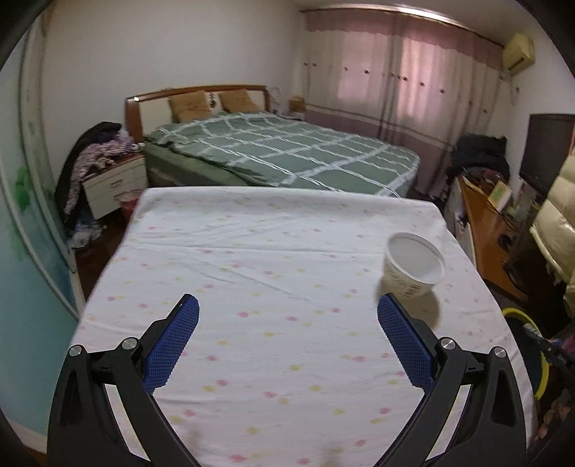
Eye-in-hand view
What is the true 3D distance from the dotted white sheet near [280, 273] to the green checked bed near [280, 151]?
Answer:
1213 millimeters
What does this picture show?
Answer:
Two dark gripper fingers reach over a table with a spotted white cover, where a white roll-shaped object lies, in a bedroom with a green checked bed and flowery wallpaper.
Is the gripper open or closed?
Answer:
The gripper is open.
